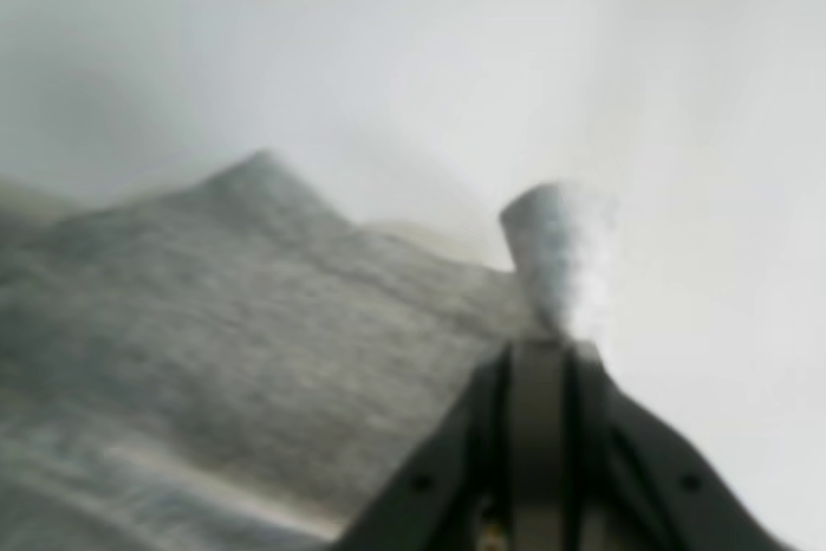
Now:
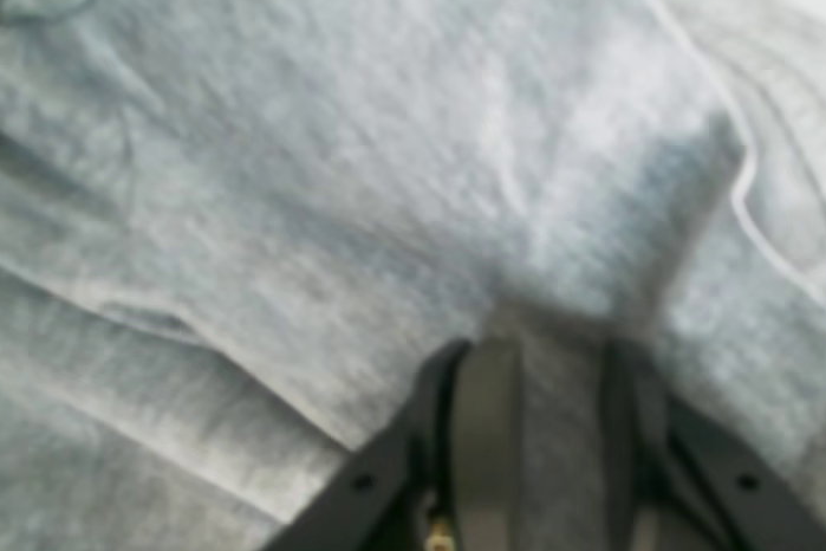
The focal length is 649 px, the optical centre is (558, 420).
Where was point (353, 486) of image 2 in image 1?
on the gripper
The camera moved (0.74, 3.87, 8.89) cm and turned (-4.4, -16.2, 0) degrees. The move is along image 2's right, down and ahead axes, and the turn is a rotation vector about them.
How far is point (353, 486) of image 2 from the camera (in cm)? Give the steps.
Match in image 1: it moves with the camera, so can't triangulate
Depth by eye: about 8.4 cm
